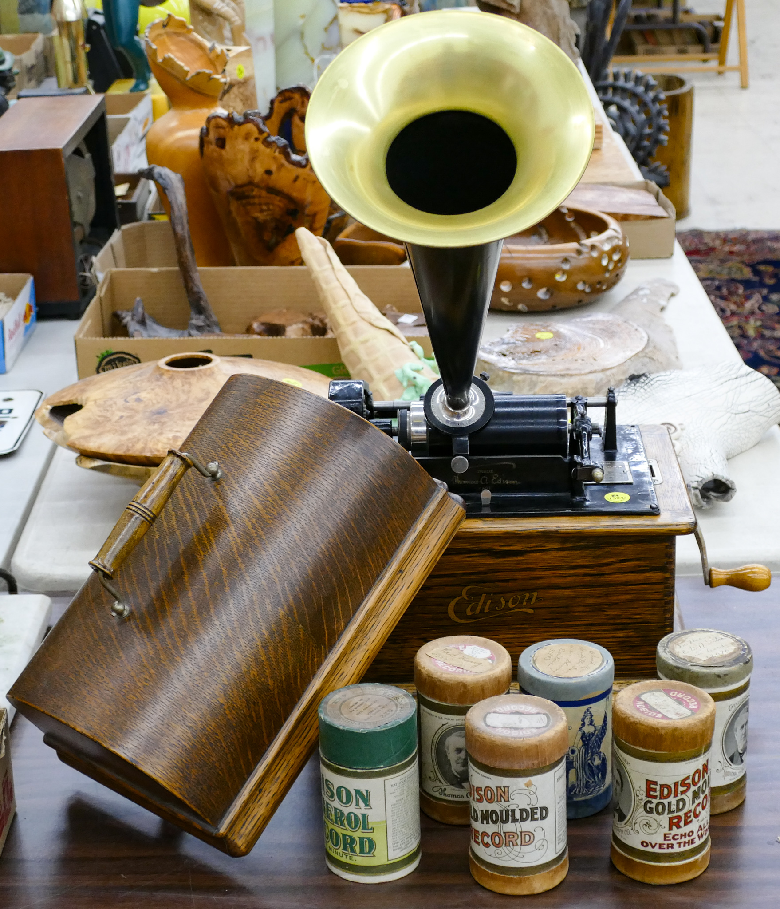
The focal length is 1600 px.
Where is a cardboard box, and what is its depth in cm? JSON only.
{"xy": [231, 314], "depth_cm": 176.6}
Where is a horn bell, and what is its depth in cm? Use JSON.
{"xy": [450, 129], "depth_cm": 106.6}
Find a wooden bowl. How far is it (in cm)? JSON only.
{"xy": [526, 260], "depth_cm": 179.9}
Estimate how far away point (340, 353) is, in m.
1.58
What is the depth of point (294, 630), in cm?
101.5
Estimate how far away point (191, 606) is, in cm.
100.9
